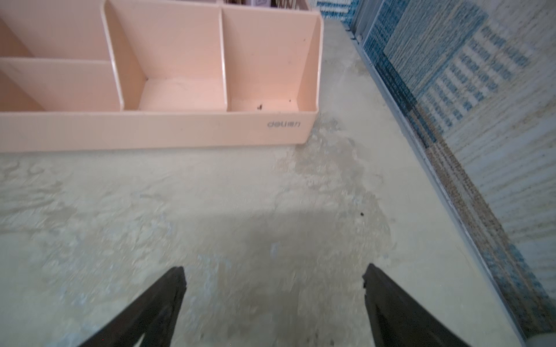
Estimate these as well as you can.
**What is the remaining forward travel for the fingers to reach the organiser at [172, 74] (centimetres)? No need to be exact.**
about 15 cm

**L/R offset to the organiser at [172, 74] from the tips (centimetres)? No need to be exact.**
left 10 cm

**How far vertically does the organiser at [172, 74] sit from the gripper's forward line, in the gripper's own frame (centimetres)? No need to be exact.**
up 8 cm

